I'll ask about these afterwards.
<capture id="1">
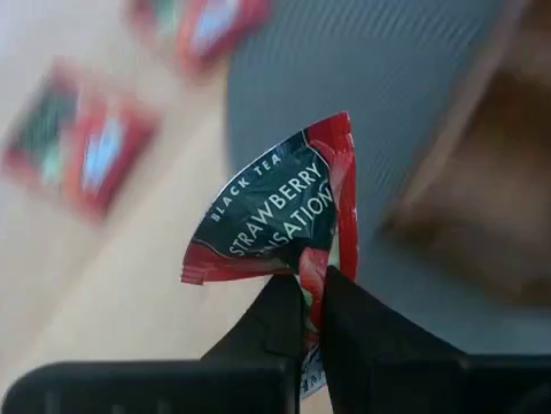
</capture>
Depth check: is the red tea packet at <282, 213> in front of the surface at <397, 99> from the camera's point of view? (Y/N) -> Y
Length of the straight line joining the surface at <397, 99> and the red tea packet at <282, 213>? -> 14.9 centimeters
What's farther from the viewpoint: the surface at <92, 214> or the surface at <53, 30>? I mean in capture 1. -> The surface at <53, 30>
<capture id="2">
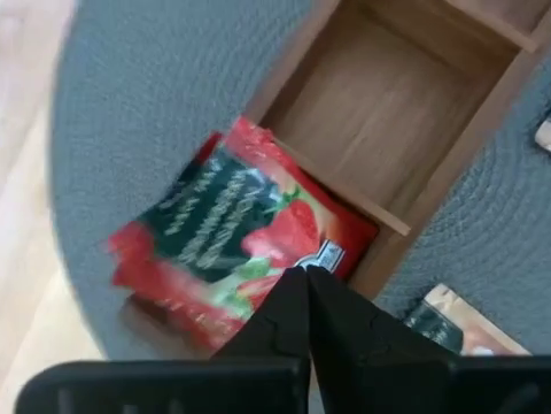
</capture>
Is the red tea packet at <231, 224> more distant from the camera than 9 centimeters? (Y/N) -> Y
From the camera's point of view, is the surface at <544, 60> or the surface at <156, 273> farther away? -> The surface at <544, 60>
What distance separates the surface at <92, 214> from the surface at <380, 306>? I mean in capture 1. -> 18.0 centimeters
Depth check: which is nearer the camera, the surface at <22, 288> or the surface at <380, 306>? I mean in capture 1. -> The surface at <380, 306>
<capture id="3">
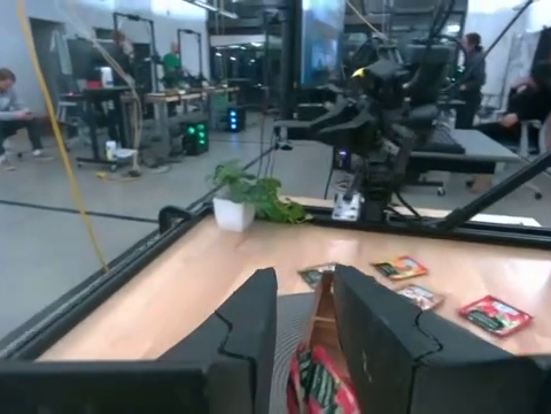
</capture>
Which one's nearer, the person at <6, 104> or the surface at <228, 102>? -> The person at <6, 104>
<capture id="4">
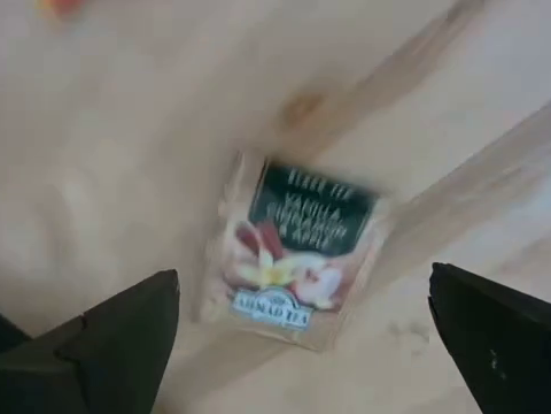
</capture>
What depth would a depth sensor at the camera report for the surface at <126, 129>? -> 13.7 centimeters
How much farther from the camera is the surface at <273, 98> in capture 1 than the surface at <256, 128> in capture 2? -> 8.6 centimeters
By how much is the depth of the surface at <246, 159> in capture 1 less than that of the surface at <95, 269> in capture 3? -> 202.4 centimeters
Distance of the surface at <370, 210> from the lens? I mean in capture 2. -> 13.6 centimeters
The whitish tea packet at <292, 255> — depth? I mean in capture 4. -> 15.7 centimeters
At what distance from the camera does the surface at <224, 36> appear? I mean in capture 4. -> 12.8 centimeters
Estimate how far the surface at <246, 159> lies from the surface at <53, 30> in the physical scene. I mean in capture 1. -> 16.2 centimeters
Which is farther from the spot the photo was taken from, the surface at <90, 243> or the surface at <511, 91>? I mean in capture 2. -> The surface at <90, 243>
